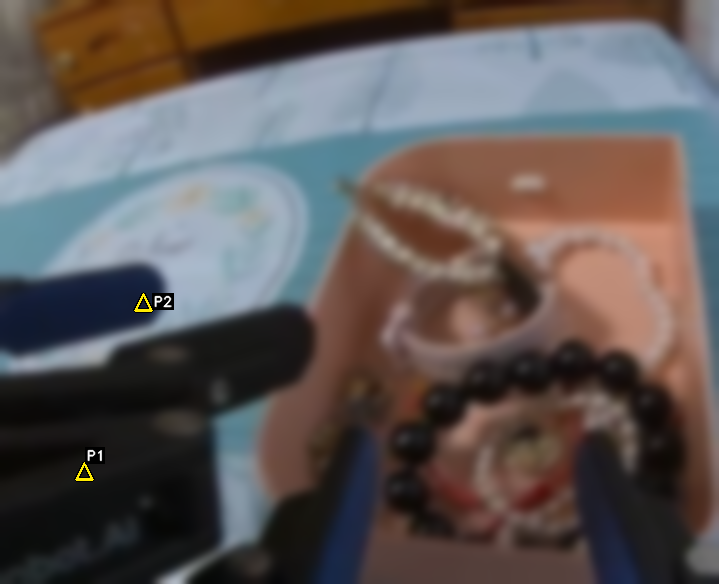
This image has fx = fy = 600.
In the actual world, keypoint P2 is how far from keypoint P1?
11.5cm
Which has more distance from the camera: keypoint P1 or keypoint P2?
Keypoint P2
